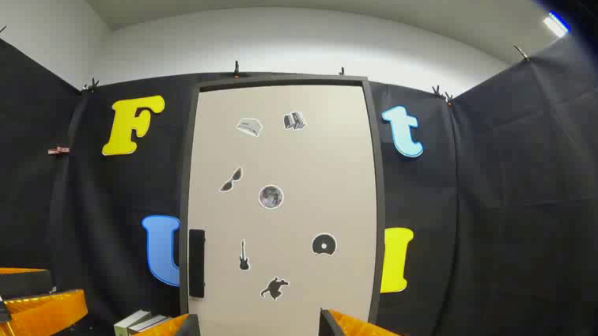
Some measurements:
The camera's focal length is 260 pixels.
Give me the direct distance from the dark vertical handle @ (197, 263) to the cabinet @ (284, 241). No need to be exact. 15 cm
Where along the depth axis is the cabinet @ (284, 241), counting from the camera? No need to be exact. 38 cm
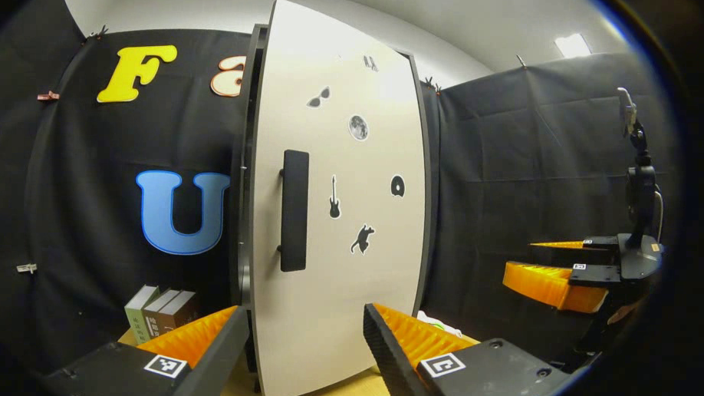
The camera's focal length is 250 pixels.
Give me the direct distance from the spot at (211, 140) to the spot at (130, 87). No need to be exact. 42 cm
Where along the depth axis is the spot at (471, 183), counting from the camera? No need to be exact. 110 cm
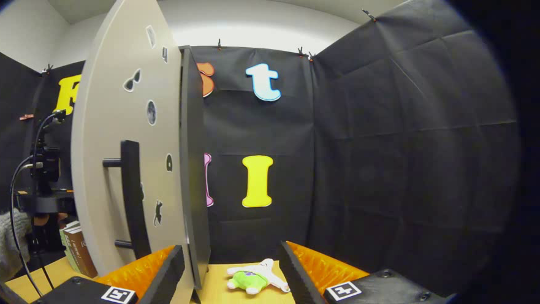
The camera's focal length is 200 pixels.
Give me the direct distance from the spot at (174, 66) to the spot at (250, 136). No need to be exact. 57 cm
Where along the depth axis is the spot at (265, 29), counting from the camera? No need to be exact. 103 cm
